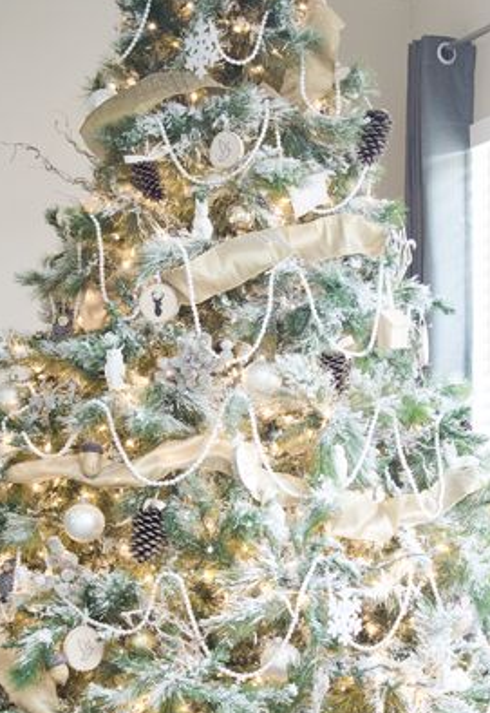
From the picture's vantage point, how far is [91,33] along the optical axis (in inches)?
172

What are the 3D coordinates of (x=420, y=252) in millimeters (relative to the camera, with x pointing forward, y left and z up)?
(4349, -526, 310)

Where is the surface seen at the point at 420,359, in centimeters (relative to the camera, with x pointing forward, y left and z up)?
(323, -39, -1)

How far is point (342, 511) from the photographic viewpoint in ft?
9.45

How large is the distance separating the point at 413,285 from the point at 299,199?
1.09 ft

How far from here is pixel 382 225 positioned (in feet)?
10.1

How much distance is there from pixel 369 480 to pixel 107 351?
0.60m

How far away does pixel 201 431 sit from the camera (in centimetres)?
292

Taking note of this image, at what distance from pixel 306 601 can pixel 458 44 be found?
2.10 meters

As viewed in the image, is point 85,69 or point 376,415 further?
point 85,69

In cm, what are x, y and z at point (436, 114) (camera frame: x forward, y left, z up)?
(428, -56, 71)

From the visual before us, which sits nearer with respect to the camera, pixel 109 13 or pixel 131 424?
pixel 131 424

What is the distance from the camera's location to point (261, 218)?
9.93 ft

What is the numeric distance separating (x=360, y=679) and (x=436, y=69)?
2.09 meters

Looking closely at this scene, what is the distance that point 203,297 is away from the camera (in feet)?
9.69

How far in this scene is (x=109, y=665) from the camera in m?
2.93

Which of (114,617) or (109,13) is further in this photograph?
(109,13)

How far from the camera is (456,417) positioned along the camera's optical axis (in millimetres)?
3109

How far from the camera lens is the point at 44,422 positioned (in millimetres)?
3101

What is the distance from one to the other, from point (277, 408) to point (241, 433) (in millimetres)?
91

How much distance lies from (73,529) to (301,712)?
58cm
